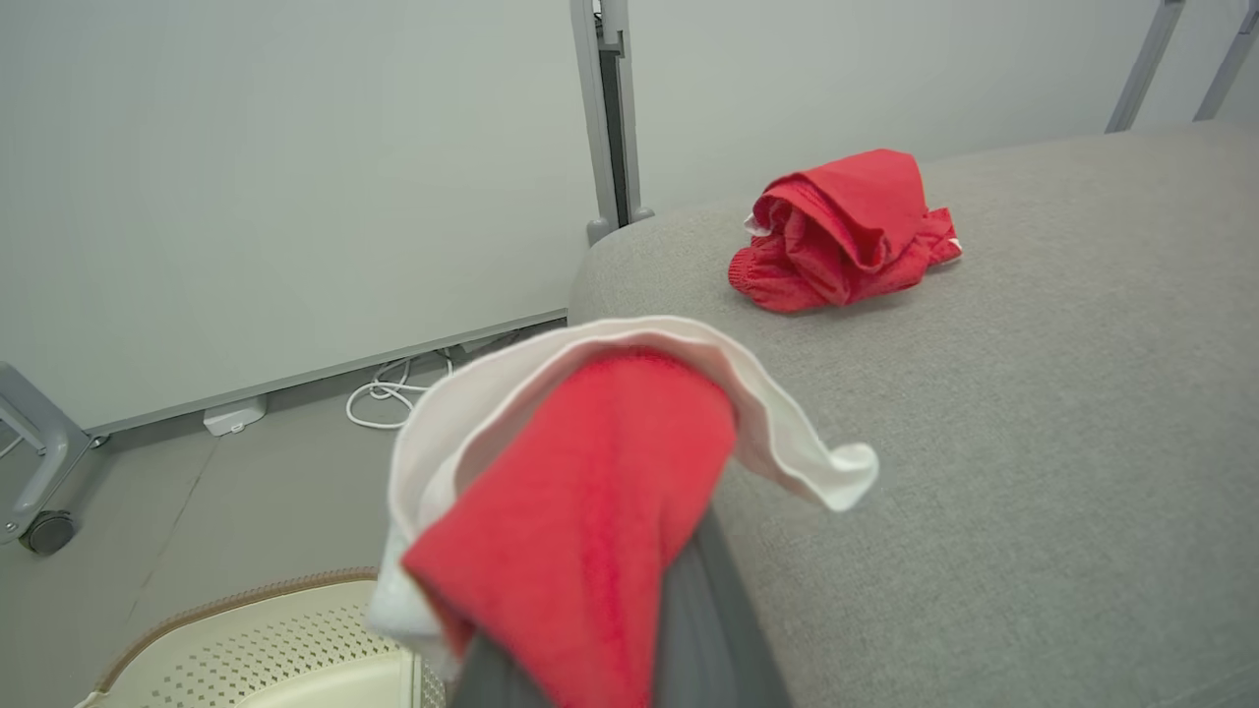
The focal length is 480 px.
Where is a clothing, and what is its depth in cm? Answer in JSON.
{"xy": [850, 239], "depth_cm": 27.9}
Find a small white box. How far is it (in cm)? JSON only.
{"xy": [229, 416], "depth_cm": 82.8}
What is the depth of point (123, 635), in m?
0.56
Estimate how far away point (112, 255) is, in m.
0.62
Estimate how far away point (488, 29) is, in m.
0.60
